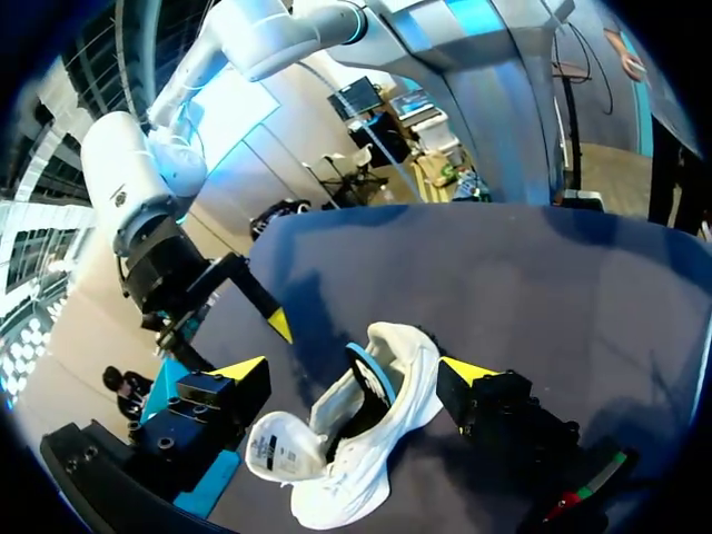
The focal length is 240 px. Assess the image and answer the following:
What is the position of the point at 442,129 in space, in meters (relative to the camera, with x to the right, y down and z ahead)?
(0.694, -1.130, 1.521)

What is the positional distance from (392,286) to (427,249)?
8.7 centimetres

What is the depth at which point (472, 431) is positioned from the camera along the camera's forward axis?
0.06m

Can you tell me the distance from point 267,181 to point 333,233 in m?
1.78

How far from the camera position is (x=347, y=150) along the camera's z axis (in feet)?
7.88

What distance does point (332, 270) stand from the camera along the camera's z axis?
502 millimetres

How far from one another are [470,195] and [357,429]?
3.473ft

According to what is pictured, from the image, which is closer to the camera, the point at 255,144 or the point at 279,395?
the point at 279,395

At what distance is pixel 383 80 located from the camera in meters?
2.17

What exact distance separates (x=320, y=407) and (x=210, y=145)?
6.218ft

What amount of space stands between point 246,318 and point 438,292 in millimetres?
518

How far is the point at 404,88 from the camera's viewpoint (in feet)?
5.88

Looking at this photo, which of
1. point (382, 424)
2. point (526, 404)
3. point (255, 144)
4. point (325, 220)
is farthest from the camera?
point (255, 144)

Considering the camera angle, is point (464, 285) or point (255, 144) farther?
point (255, 144)

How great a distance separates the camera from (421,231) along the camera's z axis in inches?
16.39

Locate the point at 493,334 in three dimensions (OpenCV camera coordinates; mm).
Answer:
(167, 75, 242)

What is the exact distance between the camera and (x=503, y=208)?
33.3 cm

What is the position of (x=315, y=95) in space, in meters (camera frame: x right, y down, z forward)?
(-0.415, -1.885, 1.959)

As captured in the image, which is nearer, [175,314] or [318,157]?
[175,314]

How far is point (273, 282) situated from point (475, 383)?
62.7 centimetres

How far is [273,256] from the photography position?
73.8 centimetres

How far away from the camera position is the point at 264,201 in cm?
205.9

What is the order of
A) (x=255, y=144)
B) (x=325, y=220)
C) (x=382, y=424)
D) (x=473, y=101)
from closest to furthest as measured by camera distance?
(x=382, y=424) < (x=473, y=101) < (x=325, y=220) < (x=255, y=144)
